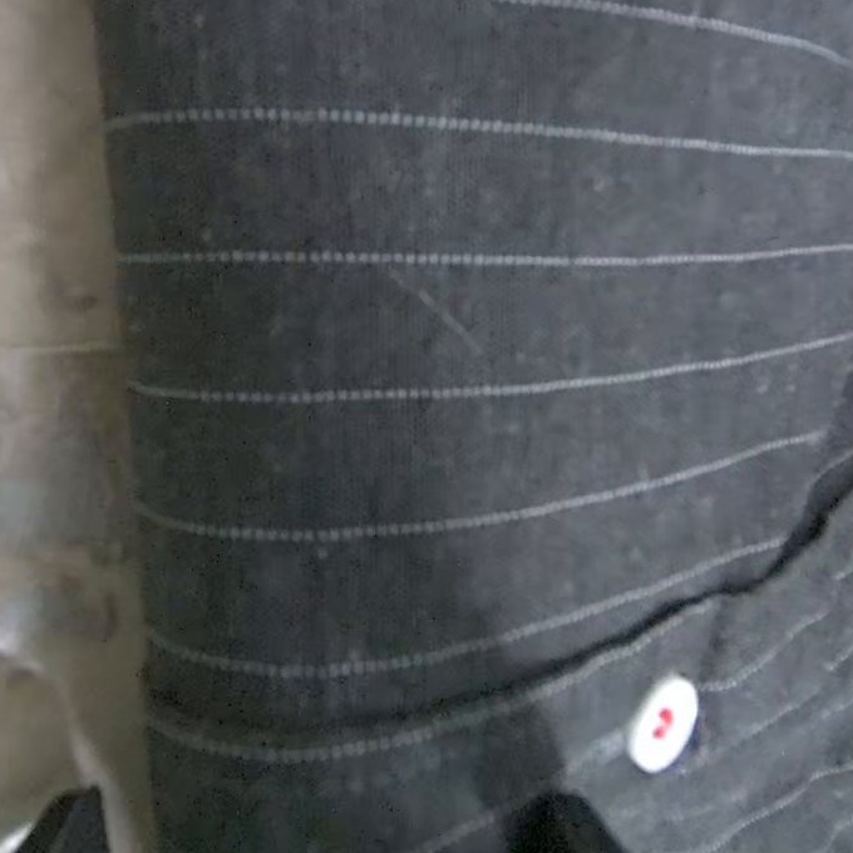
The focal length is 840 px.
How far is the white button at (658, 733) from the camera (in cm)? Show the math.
Actual size ≈ 1.4 cm
Opposite edges: (638, 766), (690, 682)
Apparent size = √((690 − 638)² + (766 − 682)²) = 99 px
Distance from the camera = focal length × actual size ÷ apparent size = 840 × 1.4 ÷ 99 = 11.9 cm
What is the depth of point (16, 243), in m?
0.089
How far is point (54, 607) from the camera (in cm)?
9.8
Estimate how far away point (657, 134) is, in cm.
9.7
